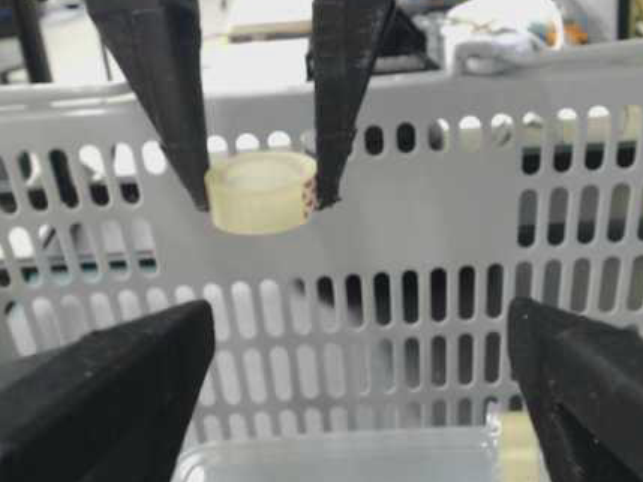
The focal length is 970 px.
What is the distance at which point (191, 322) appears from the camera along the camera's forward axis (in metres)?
0.152

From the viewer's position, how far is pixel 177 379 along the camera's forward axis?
14.5 centimetres

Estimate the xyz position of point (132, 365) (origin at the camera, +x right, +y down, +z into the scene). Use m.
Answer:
(-0.024, 0.016, 0.122)

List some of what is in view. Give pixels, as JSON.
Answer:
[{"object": "roll", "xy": [261, 195]}]

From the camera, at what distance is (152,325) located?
13.7cm

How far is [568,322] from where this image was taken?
0.450 feet

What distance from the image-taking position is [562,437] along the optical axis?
13.7cm

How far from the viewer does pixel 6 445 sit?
9.1 centimetres

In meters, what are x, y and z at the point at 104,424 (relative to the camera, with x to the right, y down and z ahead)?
(-0.025, 0.021, 0.114)

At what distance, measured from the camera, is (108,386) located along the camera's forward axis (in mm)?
115

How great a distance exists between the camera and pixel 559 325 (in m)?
0.137
